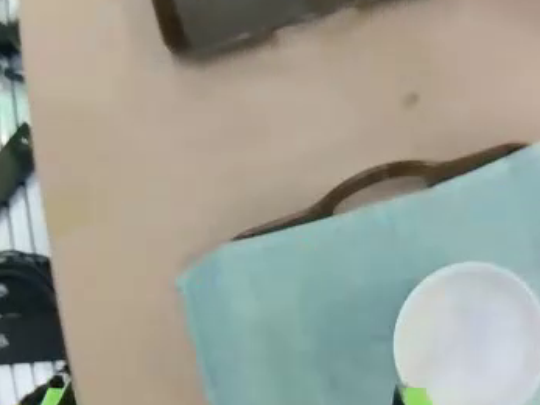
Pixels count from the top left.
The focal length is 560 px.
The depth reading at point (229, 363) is 42.7 cm.
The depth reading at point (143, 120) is 52.0 cm.
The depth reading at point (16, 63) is 71.9 cm.
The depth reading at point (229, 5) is 53.7 cm.
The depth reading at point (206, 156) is 49.9 cm.
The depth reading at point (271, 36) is 52.5 cm.
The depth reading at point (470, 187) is 44.2 cm.
